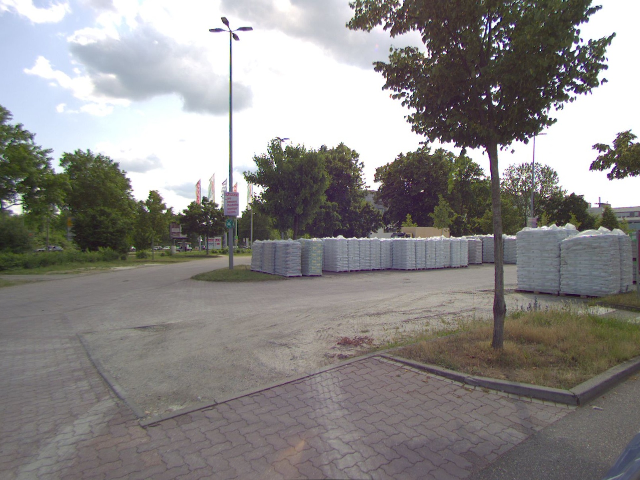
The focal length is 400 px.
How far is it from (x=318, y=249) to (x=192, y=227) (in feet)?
118

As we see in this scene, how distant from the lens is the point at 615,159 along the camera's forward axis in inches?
378

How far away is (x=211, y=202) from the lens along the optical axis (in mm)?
51124

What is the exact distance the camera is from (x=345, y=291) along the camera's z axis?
12.7 m

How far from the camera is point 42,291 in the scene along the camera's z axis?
13.7m

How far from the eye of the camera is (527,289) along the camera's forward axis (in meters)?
11.9

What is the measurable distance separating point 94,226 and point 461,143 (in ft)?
141

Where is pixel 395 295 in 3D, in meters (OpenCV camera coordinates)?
(2.28, 1.58, 11.84)

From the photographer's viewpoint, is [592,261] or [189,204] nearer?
[592,261]

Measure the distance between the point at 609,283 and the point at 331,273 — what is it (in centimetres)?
1212

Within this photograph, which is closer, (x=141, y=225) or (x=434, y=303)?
(x=434, y=303)

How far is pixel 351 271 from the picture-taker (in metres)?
21.6

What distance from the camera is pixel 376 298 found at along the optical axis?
11.1m

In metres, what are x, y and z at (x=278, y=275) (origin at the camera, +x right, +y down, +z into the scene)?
(-1.77, 1.45, 17.18)

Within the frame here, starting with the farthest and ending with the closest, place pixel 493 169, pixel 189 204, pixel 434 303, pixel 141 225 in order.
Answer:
pixel 189 204 > pixel 141 225 > pixel 434 303 > pixel 493 169

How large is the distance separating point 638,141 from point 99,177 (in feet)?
179

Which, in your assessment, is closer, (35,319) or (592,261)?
(35,319)

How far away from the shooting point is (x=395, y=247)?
76.2 ft

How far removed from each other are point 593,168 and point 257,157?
16851 millimetres

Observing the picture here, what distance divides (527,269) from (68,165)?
196ft

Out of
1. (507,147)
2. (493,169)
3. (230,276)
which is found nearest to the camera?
(493,169)

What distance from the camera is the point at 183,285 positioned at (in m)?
15.2

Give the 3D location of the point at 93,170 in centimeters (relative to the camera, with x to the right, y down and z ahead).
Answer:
(-2926, -861, 5222)
